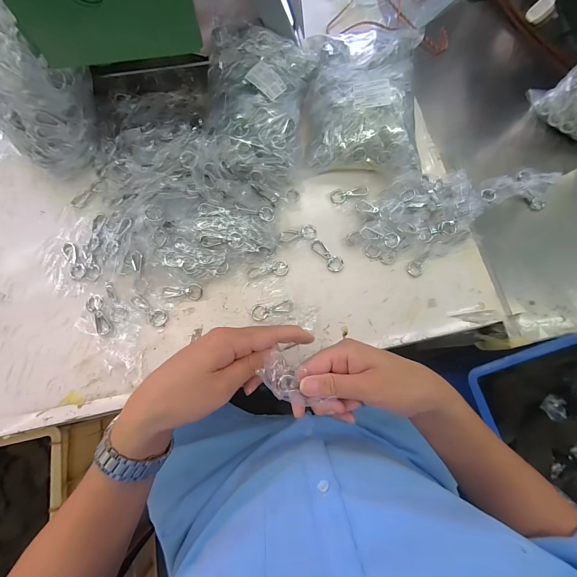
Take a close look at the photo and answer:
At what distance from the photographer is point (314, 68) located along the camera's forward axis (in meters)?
0.434

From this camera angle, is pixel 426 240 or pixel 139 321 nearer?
pixel 139 321

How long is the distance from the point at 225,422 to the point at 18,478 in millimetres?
749

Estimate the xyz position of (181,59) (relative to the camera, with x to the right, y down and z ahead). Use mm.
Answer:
(-165, -352, 437)

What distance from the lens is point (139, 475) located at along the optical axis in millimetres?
253

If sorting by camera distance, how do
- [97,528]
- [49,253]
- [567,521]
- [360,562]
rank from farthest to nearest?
[49,253] → [567,521] → [97,528] → [360,562]

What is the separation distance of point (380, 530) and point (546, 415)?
1.978 feet

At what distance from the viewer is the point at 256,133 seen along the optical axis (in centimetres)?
38.0

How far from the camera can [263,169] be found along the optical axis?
1.319ft

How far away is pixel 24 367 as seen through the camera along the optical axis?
0.356 meters

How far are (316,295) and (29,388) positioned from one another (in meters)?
0.381

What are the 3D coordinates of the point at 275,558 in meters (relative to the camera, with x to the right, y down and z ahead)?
(-0.010, 0.193, 0.203)

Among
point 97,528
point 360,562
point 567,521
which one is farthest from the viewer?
point 567,521

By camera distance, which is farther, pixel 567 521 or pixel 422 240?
pixel 422 240

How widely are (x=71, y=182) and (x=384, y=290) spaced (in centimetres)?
49.0

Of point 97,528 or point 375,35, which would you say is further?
point 375,35

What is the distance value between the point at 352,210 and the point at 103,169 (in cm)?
37.9

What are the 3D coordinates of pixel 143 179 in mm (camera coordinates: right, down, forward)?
(-192, -144, 376)

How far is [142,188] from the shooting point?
37.4 centimetres

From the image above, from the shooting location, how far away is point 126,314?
37.3 centimetres

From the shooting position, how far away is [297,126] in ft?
1.337

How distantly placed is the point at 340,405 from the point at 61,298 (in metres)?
0.383

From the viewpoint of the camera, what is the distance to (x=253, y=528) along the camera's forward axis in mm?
228
